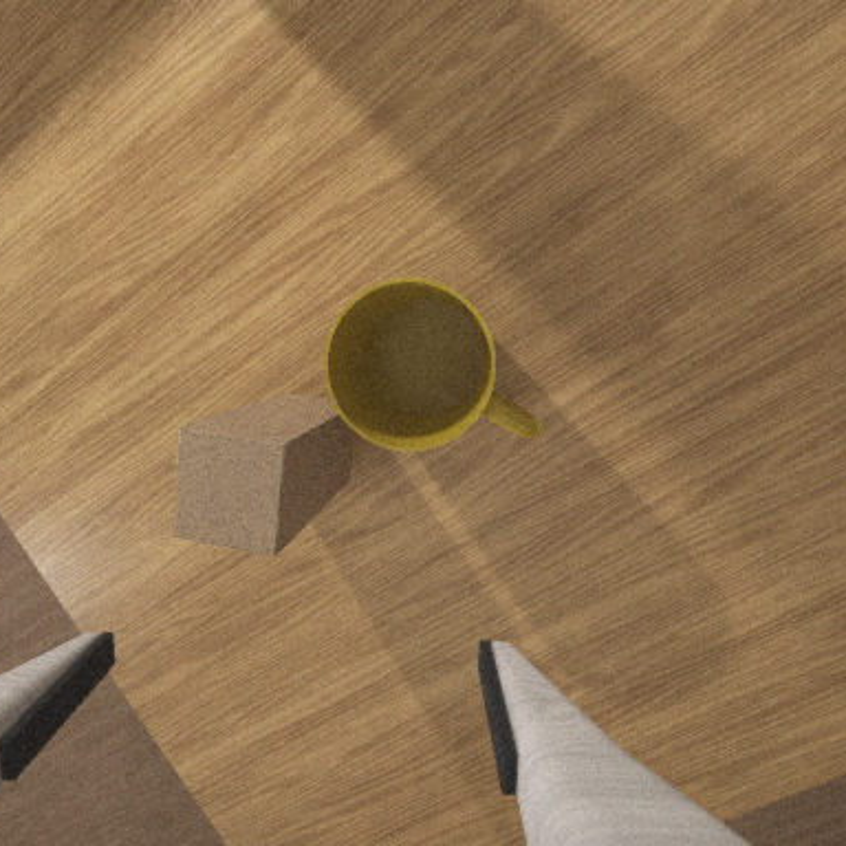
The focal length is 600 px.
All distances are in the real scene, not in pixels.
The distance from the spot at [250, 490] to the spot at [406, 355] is 15.4 centimetres.
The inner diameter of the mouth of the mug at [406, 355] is 8.4 centimetres.
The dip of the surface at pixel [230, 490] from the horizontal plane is 0 degrees.
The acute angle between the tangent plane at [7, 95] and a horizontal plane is 0 degrees.
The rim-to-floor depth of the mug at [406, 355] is 7.6 centimetres.
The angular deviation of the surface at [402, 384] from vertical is 90 degrees.
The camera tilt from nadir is 12 degrees.
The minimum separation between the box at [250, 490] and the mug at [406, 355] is 0.9 centimetres.
